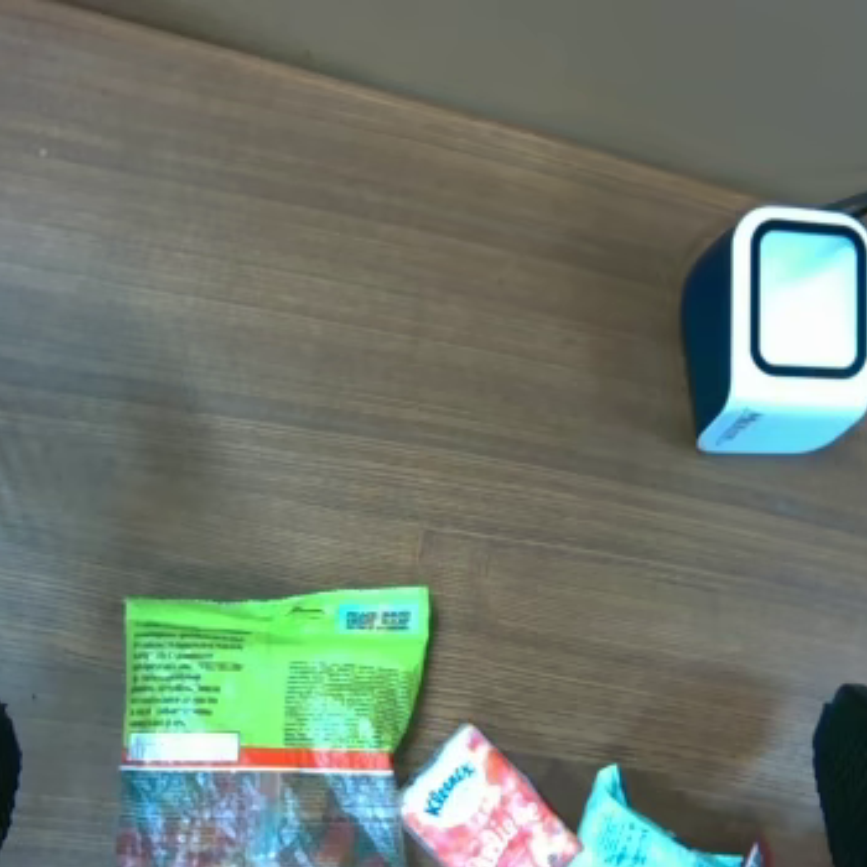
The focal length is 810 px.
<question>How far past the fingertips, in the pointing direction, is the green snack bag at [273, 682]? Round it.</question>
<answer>Around 21 cm forward.</answer>
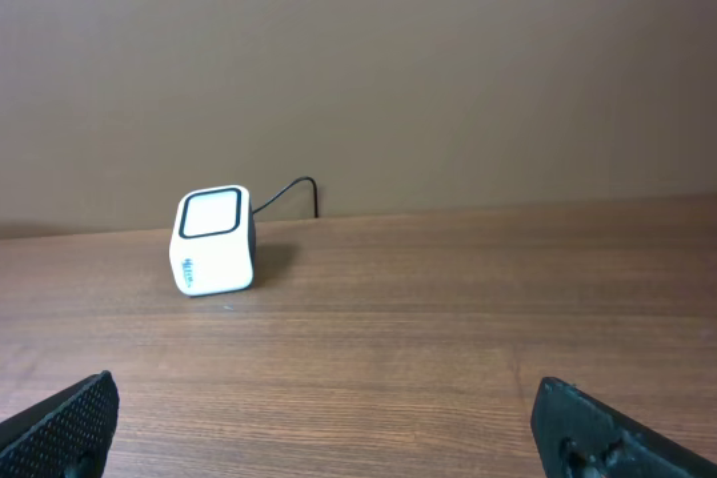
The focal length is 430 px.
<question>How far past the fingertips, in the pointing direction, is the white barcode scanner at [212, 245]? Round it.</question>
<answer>Around 36 cm forward.</answer>
